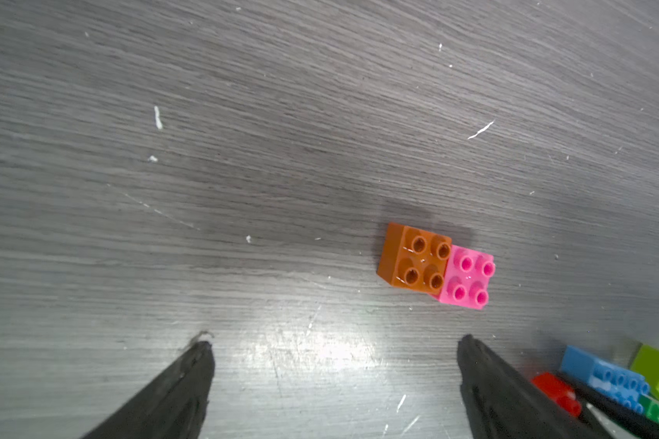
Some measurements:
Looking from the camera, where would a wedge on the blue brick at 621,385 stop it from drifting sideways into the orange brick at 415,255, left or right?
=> left
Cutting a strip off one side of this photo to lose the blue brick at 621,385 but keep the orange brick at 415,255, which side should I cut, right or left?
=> right
